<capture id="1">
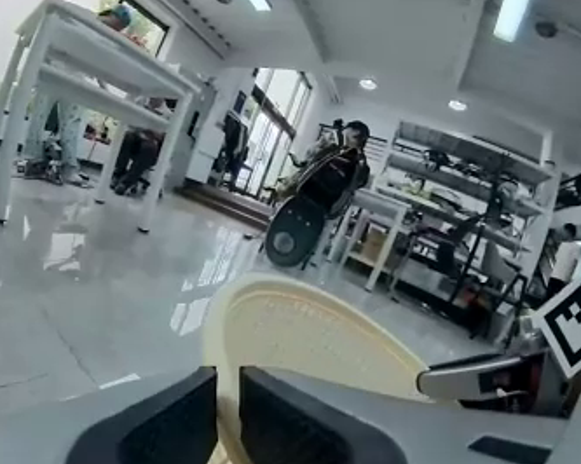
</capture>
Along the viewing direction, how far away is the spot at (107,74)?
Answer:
0.99 m
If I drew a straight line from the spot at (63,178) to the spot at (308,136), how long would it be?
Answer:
5.59 m
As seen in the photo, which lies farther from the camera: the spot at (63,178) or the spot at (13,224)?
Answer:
The spot at (63,178)
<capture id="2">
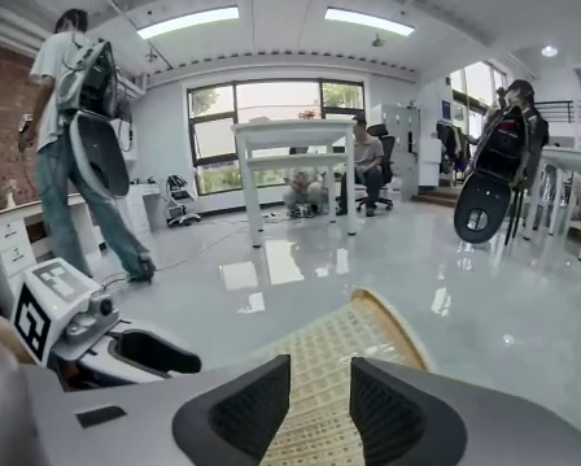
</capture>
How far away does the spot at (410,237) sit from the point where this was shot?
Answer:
1.19 m
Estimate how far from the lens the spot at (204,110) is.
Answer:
3.61 m
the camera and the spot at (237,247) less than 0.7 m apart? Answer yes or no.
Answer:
No
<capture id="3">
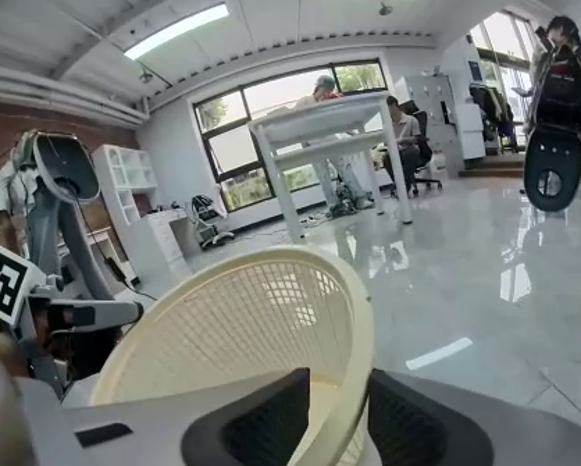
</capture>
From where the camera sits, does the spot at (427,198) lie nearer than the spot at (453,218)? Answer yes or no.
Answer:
No
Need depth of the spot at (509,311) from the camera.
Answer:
0.29 m
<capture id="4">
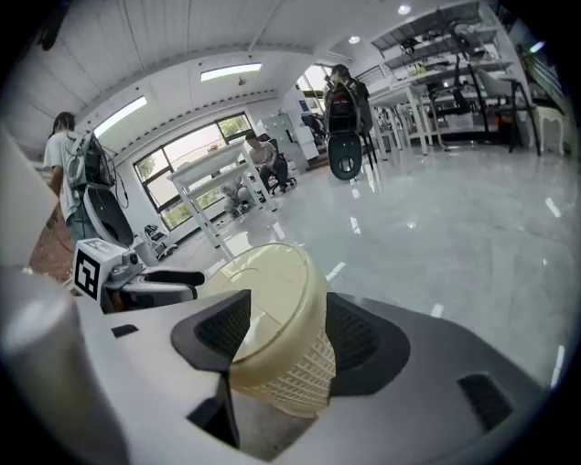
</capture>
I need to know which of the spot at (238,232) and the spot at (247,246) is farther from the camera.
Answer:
The spot at (238,232)
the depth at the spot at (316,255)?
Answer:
0.56 m
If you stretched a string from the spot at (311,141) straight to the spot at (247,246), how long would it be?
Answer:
4.15 m
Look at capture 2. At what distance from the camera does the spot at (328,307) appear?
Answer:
0.59 m
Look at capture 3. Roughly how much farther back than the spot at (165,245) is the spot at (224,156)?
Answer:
1.11 m
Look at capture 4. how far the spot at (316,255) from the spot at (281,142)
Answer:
3.86 m
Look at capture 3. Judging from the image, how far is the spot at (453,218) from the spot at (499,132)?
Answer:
4.40 m
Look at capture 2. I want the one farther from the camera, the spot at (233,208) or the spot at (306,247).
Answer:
The spot at (233,208)
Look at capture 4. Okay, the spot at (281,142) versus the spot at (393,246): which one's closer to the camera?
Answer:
The spot at (393,246)
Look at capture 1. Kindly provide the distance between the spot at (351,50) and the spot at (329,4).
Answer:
0.89 m
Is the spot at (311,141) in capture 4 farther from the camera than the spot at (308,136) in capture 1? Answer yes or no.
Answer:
No
